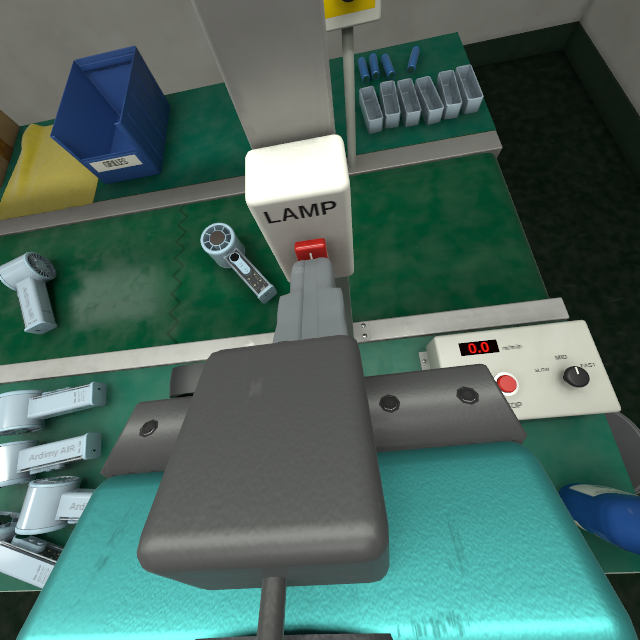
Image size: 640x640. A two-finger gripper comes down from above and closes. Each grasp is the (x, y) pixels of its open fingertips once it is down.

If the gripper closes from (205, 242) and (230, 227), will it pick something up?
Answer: No

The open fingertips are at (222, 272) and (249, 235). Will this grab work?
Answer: Yes

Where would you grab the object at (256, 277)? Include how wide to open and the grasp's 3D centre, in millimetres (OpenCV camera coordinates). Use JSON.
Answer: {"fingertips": [[228, 273], [253, 256]], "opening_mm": 54, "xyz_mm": [-143, -99, 518]}

